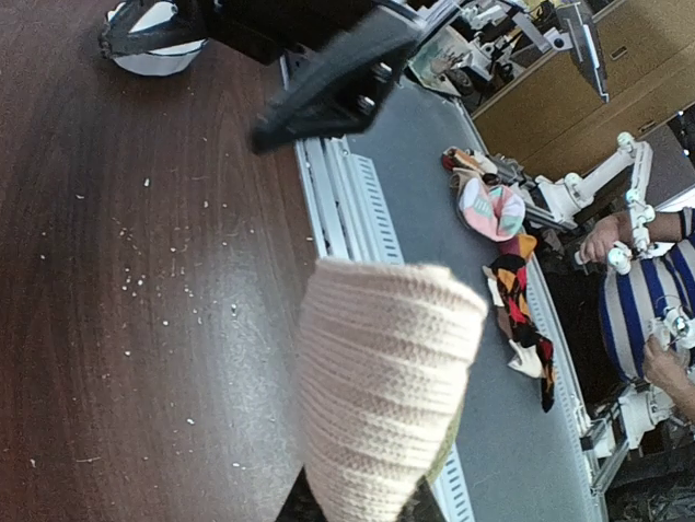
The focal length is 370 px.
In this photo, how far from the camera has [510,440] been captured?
1.471ft

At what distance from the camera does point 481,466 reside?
397 millimetres

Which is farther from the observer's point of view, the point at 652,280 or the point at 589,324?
the point at 589,324

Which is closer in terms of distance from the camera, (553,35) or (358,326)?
(358,326)

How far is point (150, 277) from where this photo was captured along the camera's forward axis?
28.6 centimetres

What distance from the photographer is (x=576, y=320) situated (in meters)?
0.911

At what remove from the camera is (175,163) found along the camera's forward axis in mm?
347

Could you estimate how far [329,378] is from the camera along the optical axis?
0.068 m

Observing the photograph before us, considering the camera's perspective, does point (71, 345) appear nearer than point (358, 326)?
No

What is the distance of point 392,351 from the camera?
0.062 m

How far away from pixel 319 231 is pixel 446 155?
381 mm

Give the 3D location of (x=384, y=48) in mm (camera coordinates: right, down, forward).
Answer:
(14, -83, 127)

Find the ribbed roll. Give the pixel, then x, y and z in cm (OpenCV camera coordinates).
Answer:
[380, 393], at (0.6, 2.3, 6.2)

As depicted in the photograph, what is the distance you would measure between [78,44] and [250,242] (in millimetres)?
355

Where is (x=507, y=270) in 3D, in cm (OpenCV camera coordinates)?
(27.4, 1.6, 59.4)

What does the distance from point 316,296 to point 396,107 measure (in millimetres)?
683

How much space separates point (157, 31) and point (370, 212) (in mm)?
361

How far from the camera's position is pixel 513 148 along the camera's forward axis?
2.575 metres
